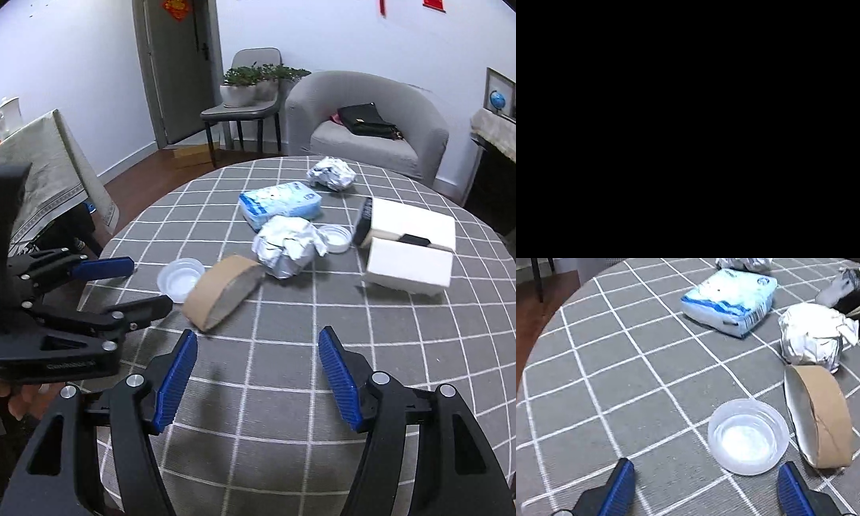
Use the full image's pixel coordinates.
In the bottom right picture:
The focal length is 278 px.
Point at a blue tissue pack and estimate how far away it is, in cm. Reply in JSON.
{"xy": [728, 302], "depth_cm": 19.6}
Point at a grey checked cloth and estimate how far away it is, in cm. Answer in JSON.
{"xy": [626, 375], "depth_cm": 16.7}
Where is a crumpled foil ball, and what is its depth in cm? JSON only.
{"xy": [815, 335], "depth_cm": 15.6}
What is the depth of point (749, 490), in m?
0.12
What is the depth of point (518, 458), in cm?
12.1
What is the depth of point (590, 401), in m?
0.15
